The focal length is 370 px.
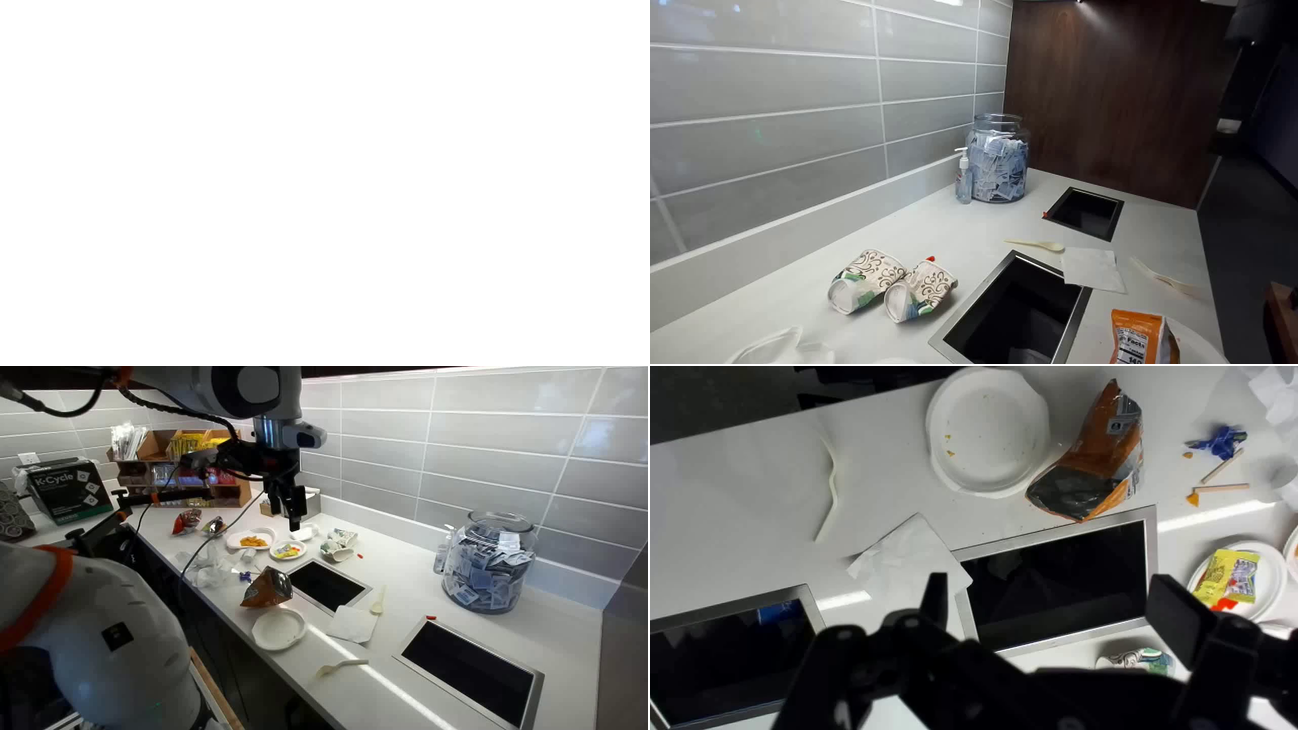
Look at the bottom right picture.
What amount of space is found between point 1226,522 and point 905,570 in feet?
1.454

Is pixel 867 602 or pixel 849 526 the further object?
pixel 867 602

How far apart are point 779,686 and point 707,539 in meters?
0.234

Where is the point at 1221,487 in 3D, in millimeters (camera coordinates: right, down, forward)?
(323, -82, 492)

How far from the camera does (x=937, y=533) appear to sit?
0.478m

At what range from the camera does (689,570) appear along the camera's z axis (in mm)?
465

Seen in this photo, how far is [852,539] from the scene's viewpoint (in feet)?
1.544

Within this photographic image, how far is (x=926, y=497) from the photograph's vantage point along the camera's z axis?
0.461 meters

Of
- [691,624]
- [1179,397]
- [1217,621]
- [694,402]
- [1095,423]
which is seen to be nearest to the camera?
[1217,621]

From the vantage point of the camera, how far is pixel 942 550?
486mm

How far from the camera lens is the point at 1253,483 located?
19.47 inches

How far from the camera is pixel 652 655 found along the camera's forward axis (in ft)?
1.649

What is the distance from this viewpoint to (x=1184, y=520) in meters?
0.505

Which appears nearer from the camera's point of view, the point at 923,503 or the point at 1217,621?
the point at 1217,621

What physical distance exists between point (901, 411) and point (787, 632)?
0.334 m

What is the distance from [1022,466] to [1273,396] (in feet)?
0.884

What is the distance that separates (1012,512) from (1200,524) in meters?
0.262

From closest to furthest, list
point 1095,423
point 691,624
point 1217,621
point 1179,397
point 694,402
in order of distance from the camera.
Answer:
point 1217,621 < point 1095,423 < point 1179,397 < point 691,624 < point 694,402

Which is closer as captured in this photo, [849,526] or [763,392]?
[849,526]

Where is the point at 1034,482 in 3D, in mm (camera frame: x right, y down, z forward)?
(61, -72, 395)

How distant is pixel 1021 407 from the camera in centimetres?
43.1

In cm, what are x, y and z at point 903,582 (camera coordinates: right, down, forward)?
(-9.8, 4.4, 49.7)

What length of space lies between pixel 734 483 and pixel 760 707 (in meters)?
0.335
